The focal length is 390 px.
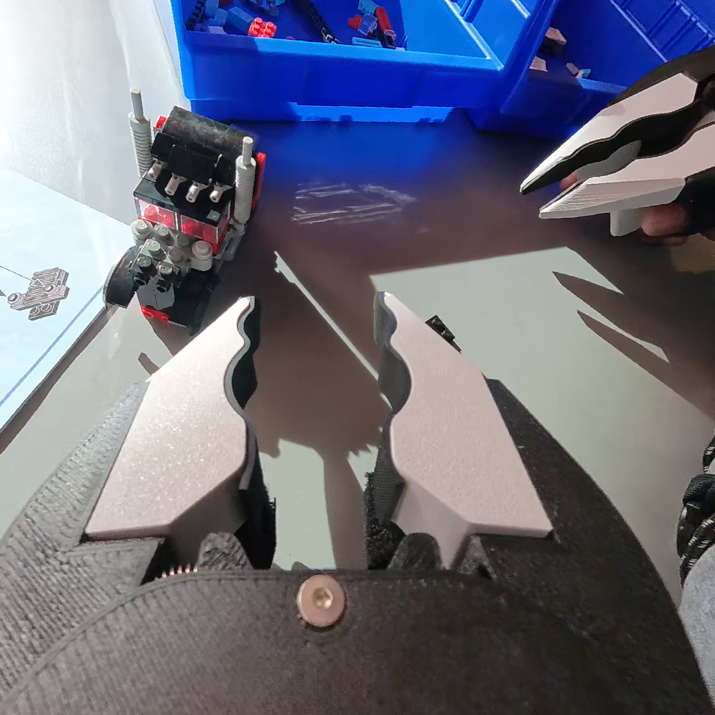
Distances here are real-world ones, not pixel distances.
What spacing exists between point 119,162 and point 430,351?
192 millimetres

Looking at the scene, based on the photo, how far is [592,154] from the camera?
0.240 metres

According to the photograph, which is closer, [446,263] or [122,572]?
[122,572]

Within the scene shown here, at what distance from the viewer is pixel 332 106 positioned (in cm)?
23.7

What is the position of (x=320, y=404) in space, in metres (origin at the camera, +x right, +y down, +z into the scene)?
(-0.017, 0.020, 0.173)

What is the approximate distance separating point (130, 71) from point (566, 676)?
0.311 meters

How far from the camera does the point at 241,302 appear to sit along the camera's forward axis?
0.401 feet

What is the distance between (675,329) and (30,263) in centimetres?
37.7

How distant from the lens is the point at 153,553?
0.058 metres

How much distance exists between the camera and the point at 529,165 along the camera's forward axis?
1.025ft

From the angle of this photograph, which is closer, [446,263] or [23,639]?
[23,639]

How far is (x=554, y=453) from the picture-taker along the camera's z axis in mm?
80

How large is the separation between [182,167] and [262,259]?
63mm

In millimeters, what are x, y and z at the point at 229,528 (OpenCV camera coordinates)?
(-25, 32, 72)

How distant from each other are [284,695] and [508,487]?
47 millimetres

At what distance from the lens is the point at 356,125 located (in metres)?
0.263

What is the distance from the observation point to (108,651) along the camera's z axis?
0.147 ft

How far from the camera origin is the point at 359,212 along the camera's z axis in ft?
0.753

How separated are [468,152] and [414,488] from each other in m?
0.294

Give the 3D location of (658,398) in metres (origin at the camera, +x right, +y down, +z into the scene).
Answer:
(0.175, 0.023, 0.249)
